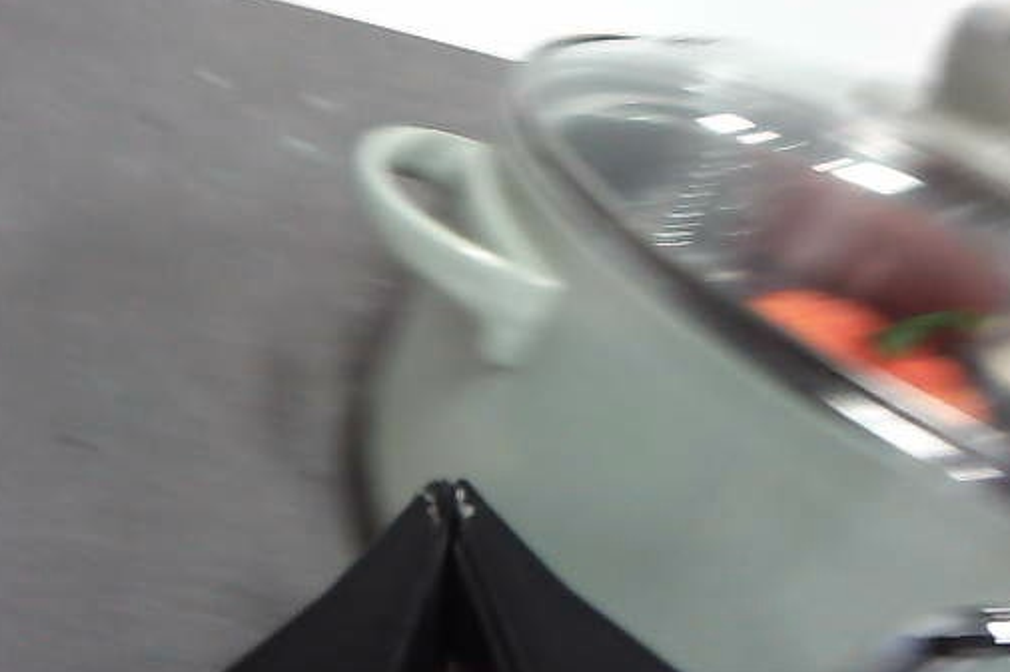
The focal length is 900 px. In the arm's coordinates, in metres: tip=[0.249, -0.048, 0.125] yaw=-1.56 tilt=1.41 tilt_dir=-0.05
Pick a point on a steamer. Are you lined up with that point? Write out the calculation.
Steamer: at (633, 447)
Where the gripper would land, going straight down: below the picture
Offset right in the picture ≈ 0.045 m
Offset up in the picture ≈ 0.050 m
Picture right, in the arm's axes = (cos(yaw), sin(yaw)) = (cos(-1.56), sin(-1.56)) = (0.011, -1.000)
Picture up, in the arm's axes = (-sin(yaw), cos(yaw)) = (1.000, 0.011)
Move = offset right * picture right + offset up * picture up = 0.045 * (0.011, -1.000) + 0.050 * (1.000, 0.011) = (0.050, -0.044) m
Target = tip + move = (0.249, -0.048) + (0.050, -0.044) = (0.299, -0.092) m
Distance to move = sqrt(0.050^2 + (-0.044)^2) = 0.067 m
Lined up (within 0.02 m)? 0.067 >= 0.02, so no
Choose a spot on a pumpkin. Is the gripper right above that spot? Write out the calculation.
Pumpkin: at (853, 337)
Where the gripper would land, going straight down: below the picture
Offset right in the picture ≈ 0.135 m
Offset up in the picture ≈ 0.139 m
Picture right, in the arm's axes = (cos(yaw), sin(yaw)) = (cos(-1.56), sin(-1.56)) = (0.011, -1.000)
Picture up, in the arm's axes = (-sin(yaw), cos(yaw)) = (1.000, 0.011)
Move = offset right * picture right + offset up * picture up = 0.135 * (0.011, -1.000) + 0.139 * (1.000, 0.011) = (0.140, -0.133) m
Target = tip + move = (0.249, -0.048) + (0.140, -0.133) = (0.389, -0.181) m
Distance to move = sqrt(0.140^2 + (-0.133)^2) = 0.193 m
Lined up (within 0.02 m)? 0.193 >= 0.02, so no
